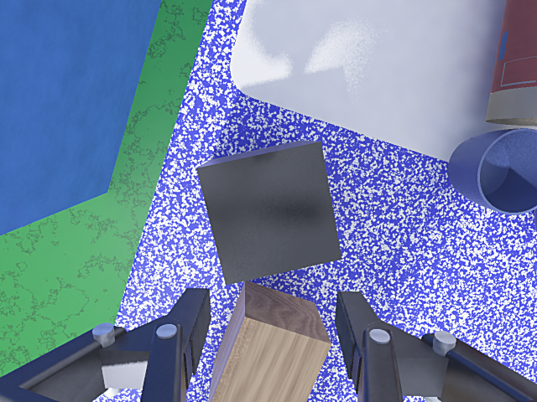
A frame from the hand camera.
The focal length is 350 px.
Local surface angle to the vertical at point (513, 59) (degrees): 6
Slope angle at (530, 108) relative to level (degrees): 61
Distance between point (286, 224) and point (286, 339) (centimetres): 6.8
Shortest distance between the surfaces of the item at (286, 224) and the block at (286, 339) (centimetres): 2.4
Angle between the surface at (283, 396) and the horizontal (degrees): 0
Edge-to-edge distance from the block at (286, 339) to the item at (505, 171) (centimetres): 11.5
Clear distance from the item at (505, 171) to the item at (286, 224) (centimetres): 8.5
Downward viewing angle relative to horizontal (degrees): 79
